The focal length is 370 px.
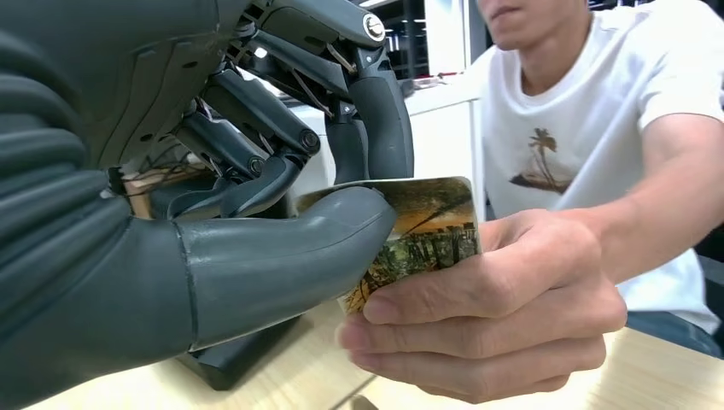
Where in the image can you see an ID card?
(428, 231)

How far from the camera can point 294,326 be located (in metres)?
0.430
